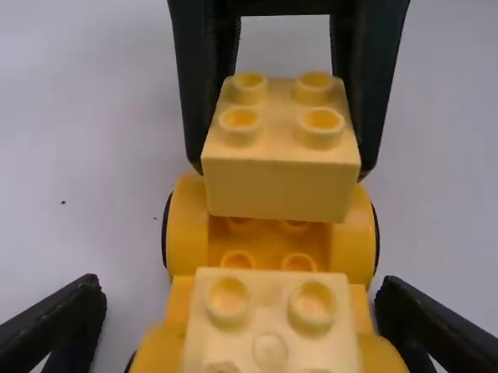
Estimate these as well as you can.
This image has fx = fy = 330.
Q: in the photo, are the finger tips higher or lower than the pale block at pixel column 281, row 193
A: lower
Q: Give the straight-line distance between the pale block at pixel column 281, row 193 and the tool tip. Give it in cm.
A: 3.8 cm
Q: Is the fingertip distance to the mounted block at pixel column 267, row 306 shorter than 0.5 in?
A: no
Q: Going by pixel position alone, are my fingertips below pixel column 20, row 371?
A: no
